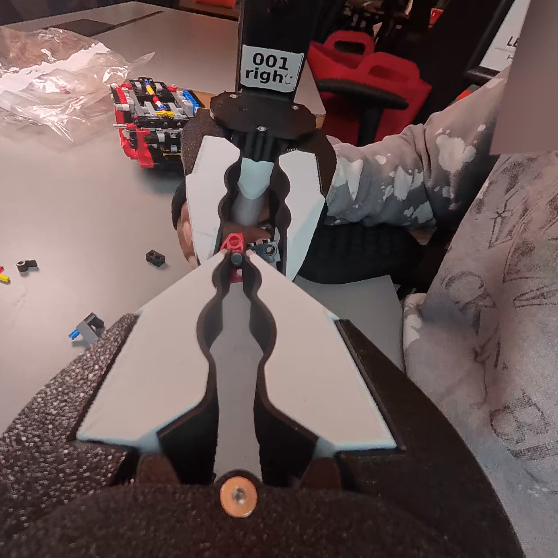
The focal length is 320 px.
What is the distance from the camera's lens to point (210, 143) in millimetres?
196

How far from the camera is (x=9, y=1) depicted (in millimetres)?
2235

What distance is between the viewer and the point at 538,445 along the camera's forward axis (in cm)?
19.2

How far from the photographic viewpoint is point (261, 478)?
0.644ft

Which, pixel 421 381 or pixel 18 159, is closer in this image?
pixel 421 381

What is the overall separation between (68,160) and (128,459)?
474 millimetres

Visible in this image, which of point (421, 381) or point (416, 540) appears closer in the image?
point (416, 540)

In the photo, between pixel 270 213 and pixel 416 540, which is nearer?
pixel 416 540

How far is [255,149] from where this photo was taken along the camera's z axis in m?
0.21

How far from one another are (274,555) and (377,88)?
3.301ft

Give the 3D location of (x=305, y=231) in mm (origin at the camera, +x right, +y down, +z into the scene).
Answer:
(12, -24, 170)

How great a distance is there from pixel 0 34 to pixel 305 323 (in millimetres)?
718

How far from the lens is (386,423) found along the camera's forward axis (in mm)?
70

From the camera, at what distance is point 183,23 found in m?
1.19

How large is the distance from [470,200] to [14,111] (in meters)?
0.60

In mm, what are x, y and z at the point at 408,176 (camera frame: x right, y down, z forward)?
(136, -112, 381)

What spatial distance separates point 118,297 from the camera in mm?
265
